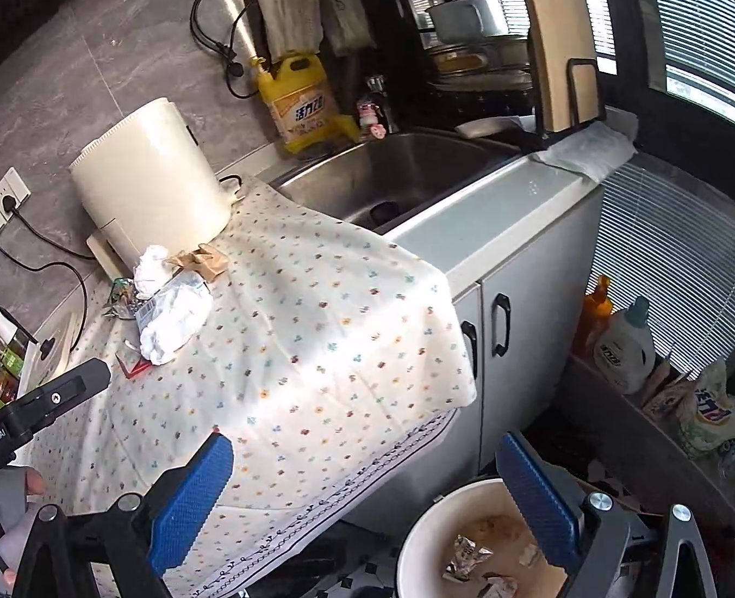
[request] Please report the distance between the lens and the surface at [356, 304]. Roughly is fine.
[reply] 28 centimetres.
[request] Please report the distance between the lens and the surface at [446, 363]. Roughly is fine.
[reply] 32 centimetres.
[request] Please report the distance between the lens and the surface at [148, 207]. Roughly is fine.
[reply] 40 centimetres.
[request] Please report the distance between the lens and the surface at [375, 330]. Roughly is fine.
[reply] 27 centimetres.
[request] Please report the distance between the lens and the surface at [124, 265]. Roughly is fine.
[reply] 51 centimetres.
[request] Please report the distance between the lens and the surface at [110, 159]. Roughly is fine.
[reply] 33 centimetres.
